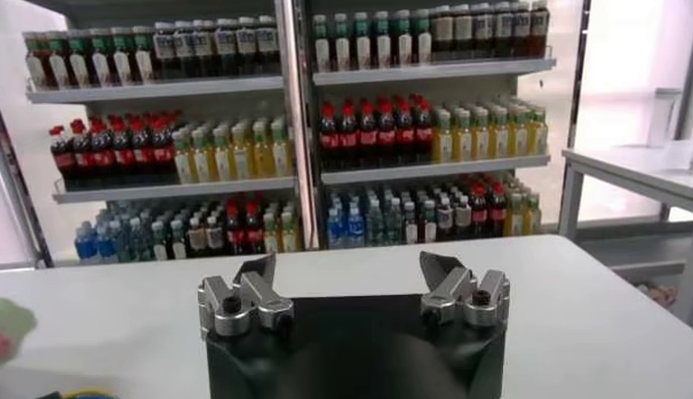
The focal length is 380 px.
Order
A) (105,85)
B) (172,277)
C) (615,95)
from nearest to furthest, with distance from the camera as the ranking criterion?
1. (172,277)
2. (105,85)
3. (615,95)

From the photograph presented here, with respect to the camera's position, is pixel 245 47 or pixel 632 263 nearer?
pixel 245 47

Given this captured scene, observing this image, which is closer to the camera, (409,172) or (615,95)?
(409,172)

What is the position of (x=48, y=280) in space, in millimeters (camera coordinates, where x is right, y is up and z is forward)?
(-472, -129, 599)

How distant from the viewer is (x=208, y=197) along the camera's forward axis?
66.65 inches

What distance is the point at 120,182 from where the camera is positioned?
1.43 meters

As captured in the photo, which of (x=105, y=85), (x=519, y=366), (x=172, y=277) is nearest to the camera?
(x=519, y=366)

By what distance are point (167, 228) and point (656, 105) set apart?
1.82 m

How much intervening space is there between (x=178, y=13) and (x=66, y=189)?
80.4 cm

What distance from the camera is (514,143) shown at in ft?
4.83

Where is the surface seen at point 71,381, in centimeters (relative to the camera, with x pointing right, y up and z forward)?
(-28.8, -19.0, 39.2)

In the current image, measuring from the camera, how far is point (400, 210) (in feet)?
4.97

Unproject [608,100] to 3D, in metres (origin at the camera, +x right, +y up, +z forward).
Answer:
(1.471, 0.557, 2.068)

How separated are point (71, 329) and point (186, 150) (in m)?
1.04

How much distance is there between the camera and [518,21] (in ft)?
4.51

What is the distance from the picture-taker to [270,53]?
1372mm

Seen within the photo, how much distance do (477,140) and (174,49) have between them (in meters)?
1.16

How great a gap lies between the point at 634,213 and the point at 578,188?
1.43 meters

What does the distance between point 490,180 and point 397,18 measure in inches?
30.05

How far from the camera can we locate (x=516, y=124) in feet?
4.77

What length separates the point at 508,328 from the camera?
421 millimetres

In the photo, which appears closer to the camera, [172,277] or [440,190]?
[172,277]

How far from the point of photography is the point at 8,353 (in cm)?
44.1
